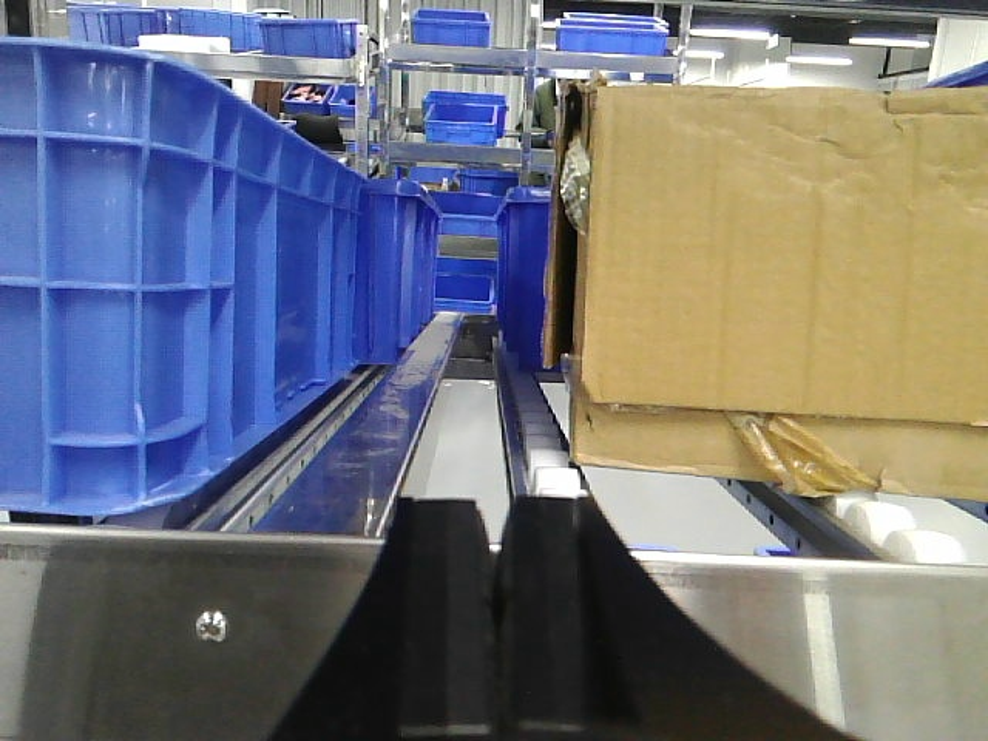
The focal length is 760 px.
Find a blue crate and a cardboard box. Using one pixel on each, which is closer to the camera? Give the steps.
Blue crate: pixel (172, 278), depth ≈ 29.6 cm
Cardboard box: pixel (788, 249), depth ≈ 37.8 cm
Compare the depths: 29.6 < 37.8
Answer: blue crate
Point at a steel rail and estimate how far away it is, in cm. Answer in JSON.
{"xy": [203, 633], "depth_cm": 21.9}
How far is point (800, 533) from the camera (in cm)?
39.4
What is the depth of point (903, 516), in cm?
36.4
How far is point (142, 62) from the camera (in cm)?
26.0
